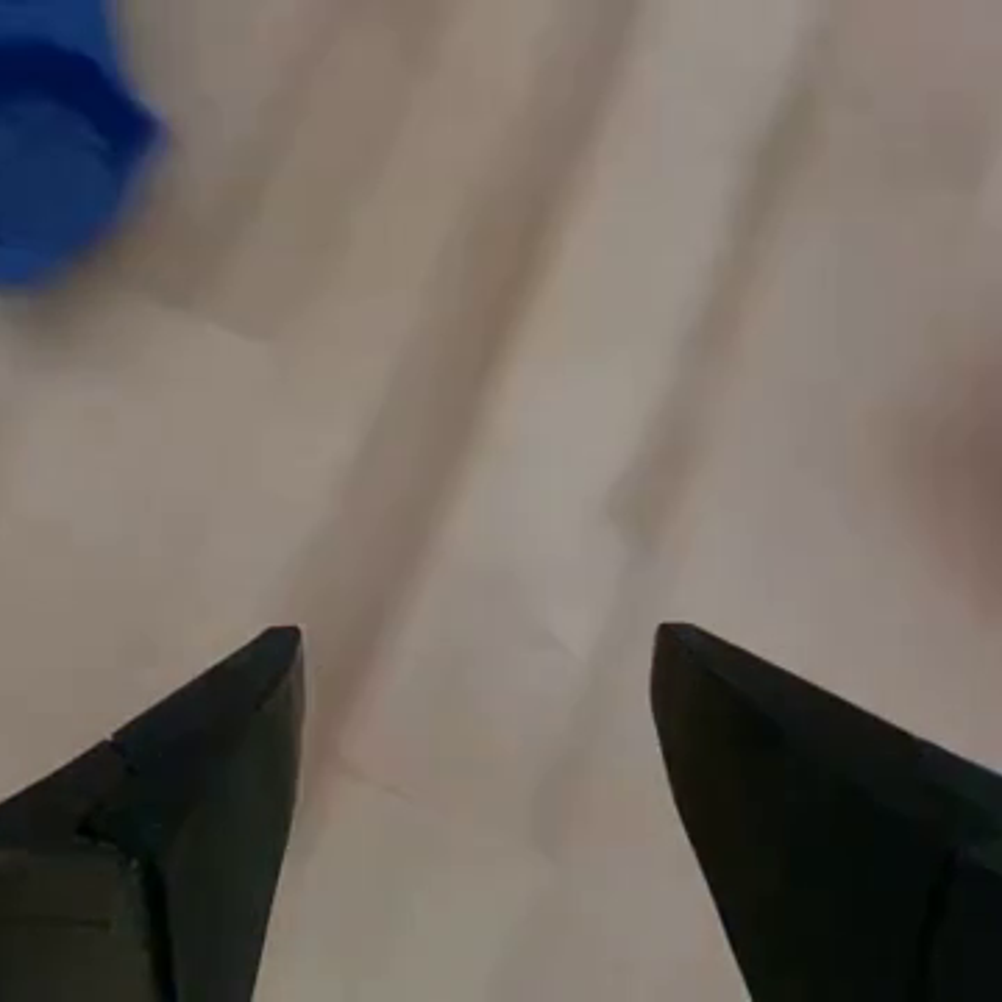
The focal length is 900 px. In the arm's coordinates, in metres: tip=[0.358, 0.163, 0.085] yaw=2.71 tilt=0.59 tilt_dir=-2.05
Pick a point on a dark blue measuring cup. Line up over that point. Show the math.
Dark blue measuring cup: pixel (29, 134)
Where the gripper would land: (424, 685)
Error right in the image ≈ -0.090 m
Error up in the image ≈ 0.121 m
Image right, in the arm's axes = (cos(yaw), sin(yaw)) = (cos(2.71), sin(2.71)) = (-0.908, 0.418)
Image up, in the arm's axes = (-sin(yaw), cos(yaw)) = (-0.418, -0.908)
Move = error right × image right + error up × image up = -0.090 × (-0.908, 0.418) + 0.121 × (-0.418, -0.908) = (0.031, -0.147) m
Target = tip + move = (0.358, 0.163) + (0.031, -0.147) = (0.389, 0.016) m
Length of the move = √(0.031² + (-0.147)²) = 0.150 m
Lined up to begin with (within 0.02 m)? 0.150 ≥ 0.02, so no
